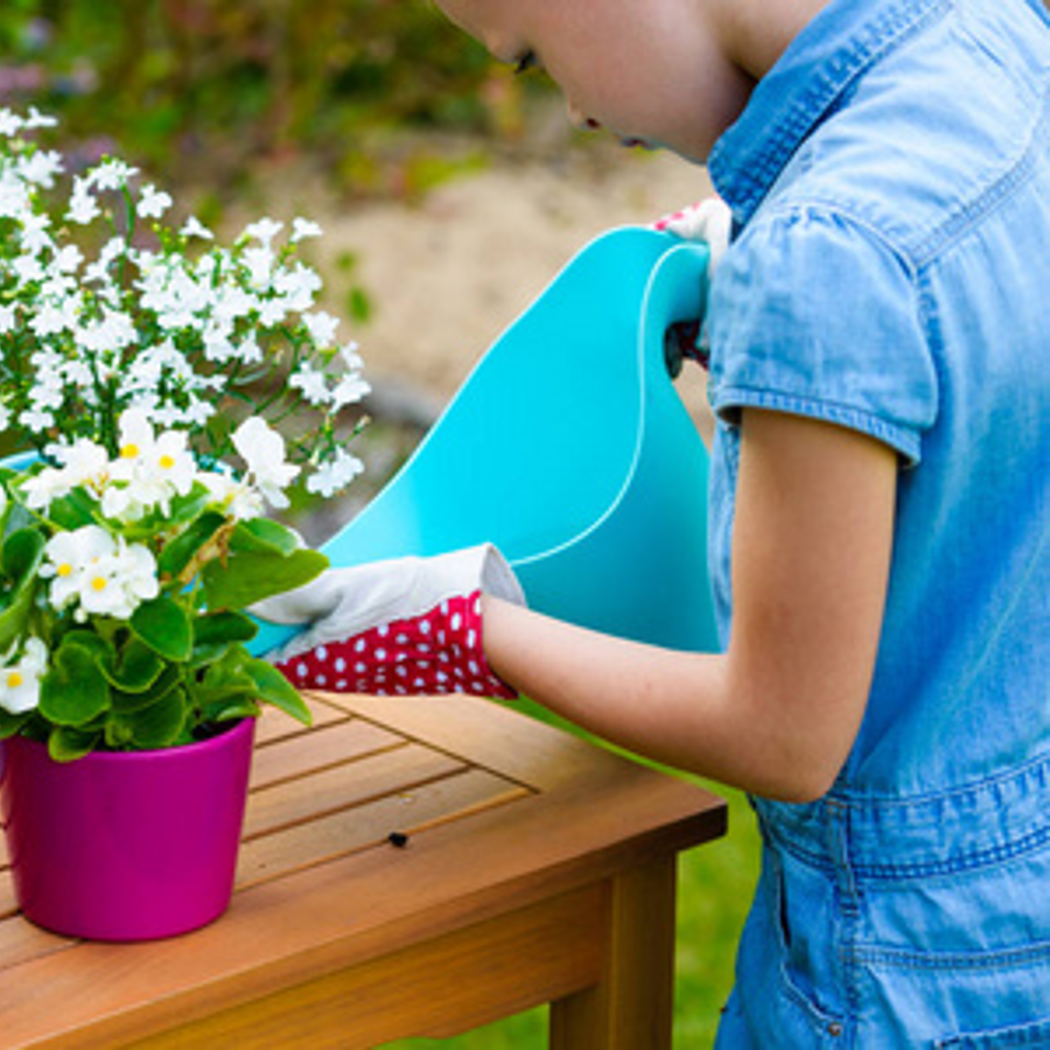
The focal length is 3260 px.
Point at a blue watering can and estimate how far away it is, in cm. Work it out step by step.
Location: (572, 456)
Edge pixels: (516, 572), (677, 239)
Size in the image = sqrt((677 - 516)**2 + (572 - 239)**2) = 370 px
True size ~ 19.8 cm
Depth = focal length * true size / size in the image = 3260 * 19.8 / 370 = 174.5 cm
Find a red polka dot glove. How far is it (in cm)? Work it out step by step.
Location: (397, 624)
Edge pixels: (271, 652), (523, 603)
Size in the image = sqrt((523 - 271)**2 + (652 - 603)**2) = 257 px
True size ~ 11.9 cm
Depth = focal length * true size / size in the image = 3260 * 11.9 / 257 = 150.9 cm
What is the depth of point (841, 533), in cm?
136.7
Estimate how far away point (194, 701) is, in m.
1.45
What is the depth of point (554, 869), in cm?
155.8
